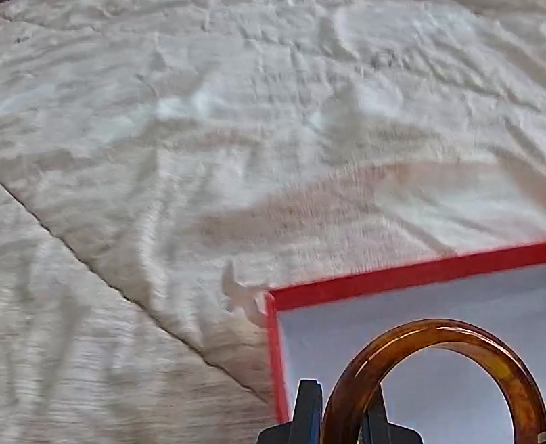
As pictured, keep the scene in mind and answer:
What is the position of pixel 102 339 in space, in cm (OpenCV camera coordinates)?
(-8.6, 5.5, 18.9)

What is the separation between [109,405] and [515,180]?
25.6 centimetres

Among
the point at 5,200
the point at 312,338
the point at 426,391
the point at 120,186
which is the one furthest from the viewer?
the point at 5,200

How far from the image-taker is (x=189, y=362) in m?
0.178

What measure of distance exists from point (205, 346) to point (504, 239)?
16.5 centimetres

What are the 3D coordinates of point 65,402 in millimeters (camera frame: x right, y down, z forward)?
(-103, 81, 170)

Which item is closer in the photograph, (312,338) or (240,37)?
(312,338)

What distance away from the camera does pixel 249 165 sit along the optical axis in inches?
10.70

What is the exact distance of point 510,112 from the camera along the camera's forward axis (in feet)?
0.923

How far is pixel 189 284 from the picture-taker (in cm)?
20.6

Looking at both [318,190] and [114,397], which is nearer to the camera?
[114,397]

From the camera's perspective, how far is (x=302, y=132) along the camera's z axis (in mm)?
295

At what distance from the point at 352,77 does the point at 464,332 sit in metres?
0.290

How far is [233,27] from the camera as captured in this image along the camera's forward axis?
490 mm

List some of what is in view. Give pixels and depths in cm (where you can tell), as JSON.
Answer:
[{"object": "rumpled pale pink cover", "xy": [229, 110], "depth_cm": 33.0}, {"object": "amber bangle", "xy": [525, 401]}, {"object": "red box", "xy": [457, 266], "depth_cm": 16.0}]

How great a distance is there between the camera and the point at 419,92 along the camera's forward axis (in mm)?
324

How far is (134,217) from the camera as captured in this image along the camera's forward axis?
0.815ft

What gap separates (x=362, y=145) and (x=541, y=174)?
11.5 centimetres
